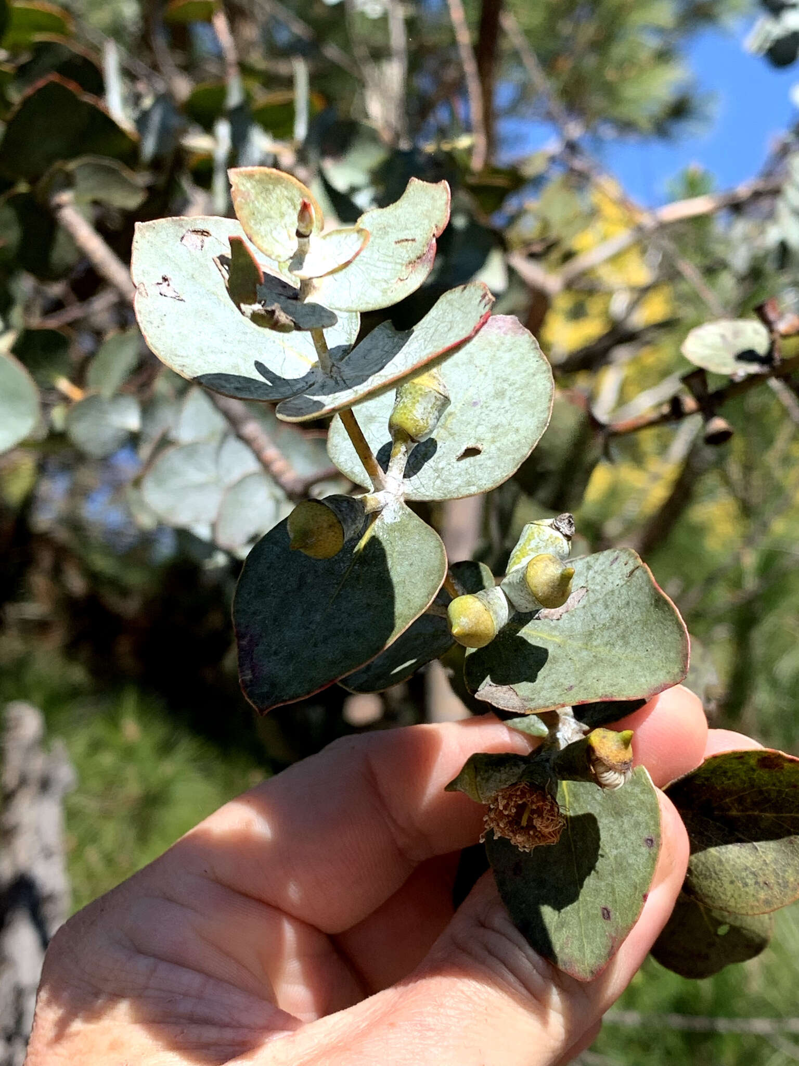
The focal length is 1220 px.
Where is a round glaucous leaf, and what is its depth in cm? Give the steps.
Position in the image: (214, 318)
Edge pixels: (133, 239), (299, 390)
Size in the image = √((299 − 133)² + (390 − 239)²) = 224 px
True size ≈ 3.5 cm
Distance = focal length × true size ÷ size in the image = 1220 × 3.5 ÷ 224 = 19.1 cm
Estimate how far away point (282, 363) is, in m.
0.193
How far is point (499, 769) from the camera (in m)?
0.210
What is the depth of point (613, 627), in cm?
19.9
